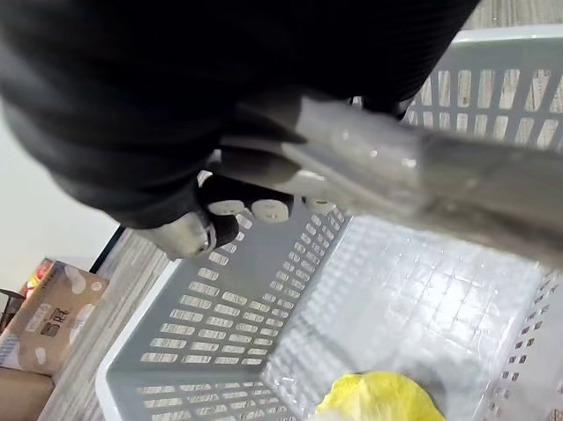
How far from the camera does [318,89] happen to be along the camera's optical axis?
0.235 feet

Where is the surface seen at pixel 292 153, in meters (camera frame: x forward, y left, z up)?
(0.075, -0.003, 0.016)

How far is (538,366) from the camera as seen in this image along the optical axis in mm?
172

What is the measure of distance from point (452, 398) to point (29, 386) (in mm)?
1705

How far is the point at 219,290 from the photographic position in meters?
0.268

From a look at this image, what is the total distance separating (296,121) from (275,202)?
3.6cm

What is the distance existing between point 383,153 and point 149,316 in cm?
23.2

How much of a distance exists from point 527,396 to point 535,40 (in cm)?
22.3

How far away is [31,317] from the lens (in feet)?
4.125

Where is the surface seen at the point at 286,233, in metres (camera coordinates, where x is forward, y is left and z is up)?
(0.317, -0.006, -0.028)

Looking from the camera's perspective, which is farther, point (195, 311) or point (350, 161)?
point (195, 311)

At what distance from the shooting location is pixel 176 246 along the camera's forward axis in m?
0.093

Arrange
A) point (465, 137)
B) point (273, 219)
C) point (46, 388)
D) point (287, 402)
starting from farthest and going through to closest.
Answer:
1. point (46, 388)
2. point (287, 402)
3. point (273, 219)
4. point (465, 137)

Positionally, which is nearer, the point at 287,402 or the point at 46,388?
the point at 287,402

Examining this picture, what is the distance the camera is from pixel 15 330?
1.202m

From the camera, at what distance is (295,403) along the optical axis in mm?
298

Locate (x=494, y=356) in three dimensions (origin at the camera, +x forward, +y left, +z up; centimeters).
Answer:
(24.4, -19.7, -13.5)

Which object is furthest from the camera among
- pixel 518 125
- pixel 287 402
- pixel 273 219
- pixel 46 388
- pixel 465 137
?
pixel 46 388

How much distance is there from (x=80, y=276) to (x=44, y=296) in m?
0.178

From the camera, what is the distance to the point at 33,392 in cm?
114.0

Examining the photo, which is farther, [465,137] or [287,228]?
[287,228]

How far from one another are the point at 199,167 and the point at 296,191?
31 millimetres

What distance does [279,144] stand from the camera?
0.243 ft
